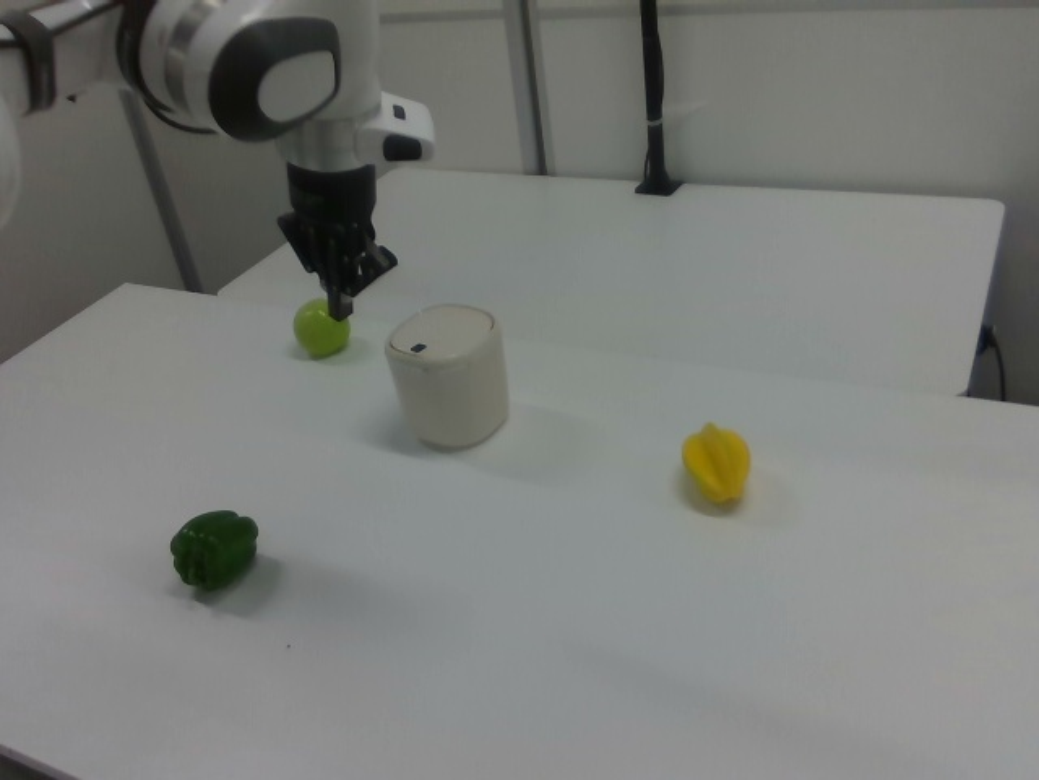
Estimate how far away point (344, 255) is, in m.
0.89
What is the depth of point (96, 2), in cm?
69.5
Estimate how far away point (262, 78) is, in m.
0.67
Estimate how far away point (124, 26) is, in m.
0.70
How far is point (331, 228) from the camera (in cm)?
87.7
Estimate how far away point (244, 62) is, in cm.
66.5
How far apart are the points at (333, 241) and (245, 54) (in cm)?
22.9
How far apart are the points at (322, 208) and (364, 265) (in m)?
0.07
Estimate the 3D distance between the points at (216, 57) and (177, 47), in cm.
3.5
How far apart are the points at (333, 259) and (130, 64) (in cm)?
24.4
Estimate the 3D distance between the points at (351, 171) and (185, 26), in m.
0.19
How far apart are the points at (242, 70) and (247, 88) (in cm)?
1.2
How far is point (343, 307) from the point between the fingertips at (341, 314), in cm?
2.1
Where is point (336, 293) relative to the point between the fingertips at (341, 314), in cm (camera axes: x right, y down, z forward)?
0.2, -1.7, -3.6
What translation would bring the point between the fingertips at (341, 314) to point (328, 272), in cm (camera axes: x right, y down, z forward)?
-0.4, -3.6, -4.2
